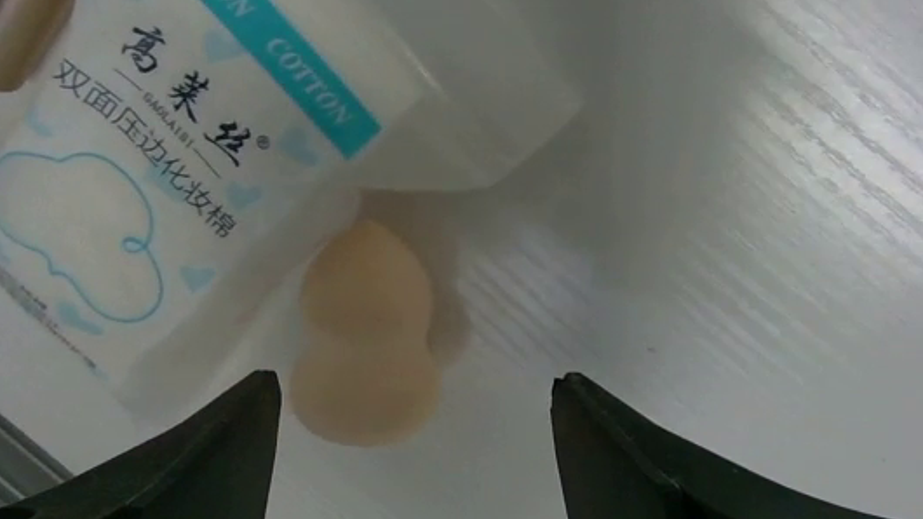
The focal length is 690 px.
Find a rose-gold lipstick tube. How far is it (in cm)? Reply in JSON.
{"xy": [18, 4], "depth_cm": 17.1}
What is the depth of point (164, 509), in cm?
8.3
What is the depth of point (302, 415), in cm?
17.6
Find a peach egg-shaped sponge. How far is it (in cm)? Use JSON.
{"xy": [366, 378], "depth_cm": 16.9}
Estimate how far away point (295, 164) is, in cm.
13.9
